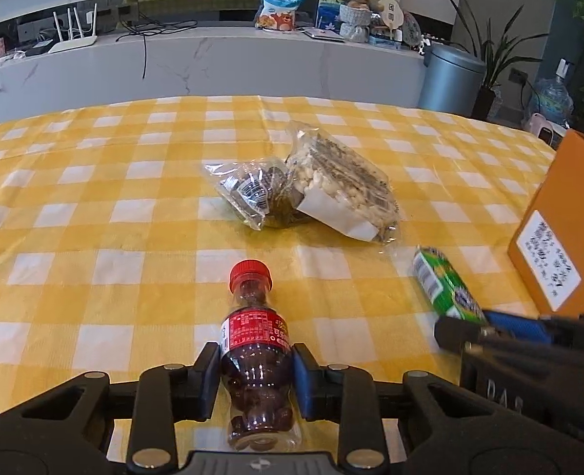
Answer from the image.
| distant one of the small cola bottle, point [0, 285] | Point [0, 285]. |
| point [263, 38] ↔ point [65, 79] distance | 789mm. |
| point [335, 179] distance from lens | 220mm. |
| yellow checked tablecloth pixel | [63, 242] |
